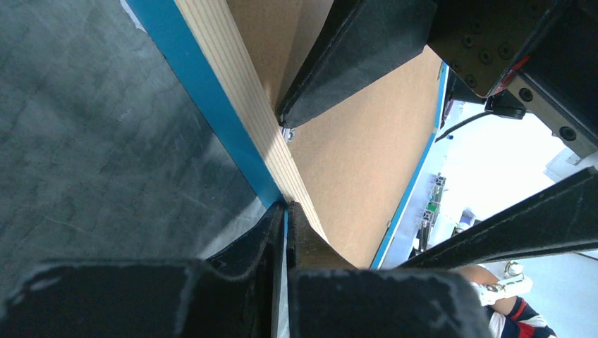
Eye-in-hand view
**what is distance of point column 264, row 315 to the camera**
6.6 cm.

**Depth of point column 264, row 234 from the viewer?**
9.8 cm.

**depth of point column 364, row 21**
10.6 cm.

**Let me know the depth of point column 336, row 262.**
7.7 cm.

**Range to point column 154, row 35?**
8.6 cm.

**Estimate the camera's range to point column 394, row 72.**
27.0 cm.

**Estimate how far point column 364, row 21 lies from point column 73, row 26 in the physical scene.**
8.6 cm.

